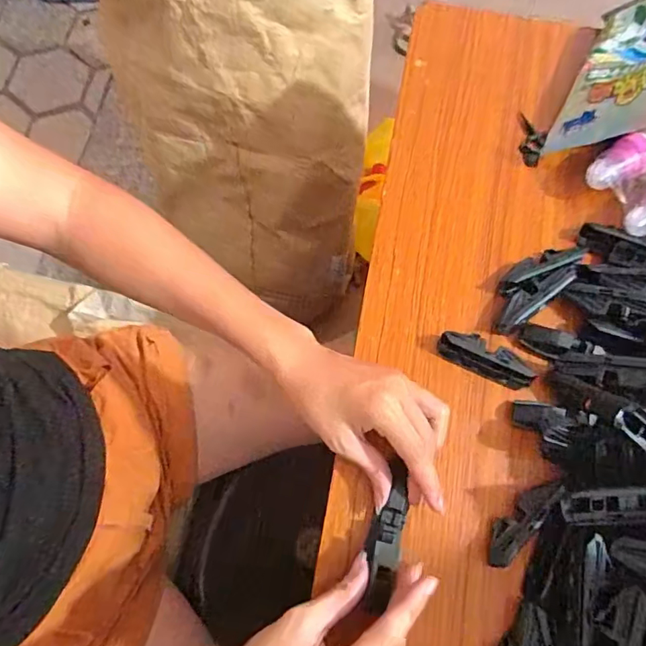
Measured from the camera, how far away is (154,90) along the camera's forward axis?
29.03 inches

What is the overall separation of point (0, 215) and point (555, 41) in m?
0.465

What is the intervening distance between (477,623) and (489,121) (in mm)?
395

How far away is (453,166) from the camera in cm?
43.2

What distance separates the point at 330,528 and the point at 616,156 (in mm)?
351

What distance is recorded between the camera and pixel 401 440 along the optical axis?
302 millimetres

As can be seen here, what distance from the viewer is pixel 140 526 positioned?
47.5 cm

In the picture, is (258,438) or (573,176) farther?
(258,438)

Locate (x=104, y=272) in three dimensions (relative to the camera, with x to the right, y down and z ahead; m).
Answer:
(-0.144, -0.032, 0.350)

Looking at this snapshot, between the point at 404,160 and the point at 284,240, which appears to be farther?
the point at 284,240

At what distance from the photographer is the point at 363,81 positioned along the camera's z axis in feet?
2.226

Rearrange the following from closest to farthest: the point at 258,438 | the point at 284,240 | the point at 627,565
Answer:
the point at 627,565 < the point at 258,438 < the point at 284,240

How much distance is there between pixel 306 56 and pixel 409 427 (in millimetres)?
497

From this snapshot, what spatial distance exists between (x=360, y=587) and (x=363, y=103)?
621mm

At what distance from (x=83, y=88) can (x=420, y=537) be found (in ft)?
4.549

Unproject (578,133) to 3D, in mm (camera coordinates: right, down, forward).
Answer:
(207, -151, 406)

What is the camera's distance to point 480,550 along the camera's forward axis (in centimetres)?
32.6

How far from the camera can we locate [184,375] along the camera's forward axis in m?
0.547

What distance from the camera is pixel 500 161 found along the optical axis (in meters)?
0.427

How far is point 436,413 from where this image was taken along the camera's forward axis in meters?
0.325

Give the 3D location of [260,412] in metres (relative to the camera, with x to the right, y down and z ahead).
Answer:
(-0.062, 0.092, 0.508)

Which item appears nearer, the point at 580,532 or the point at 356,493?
the point at 580,532

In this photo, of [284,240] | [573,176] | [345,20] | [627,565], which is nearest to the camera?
[627,565]
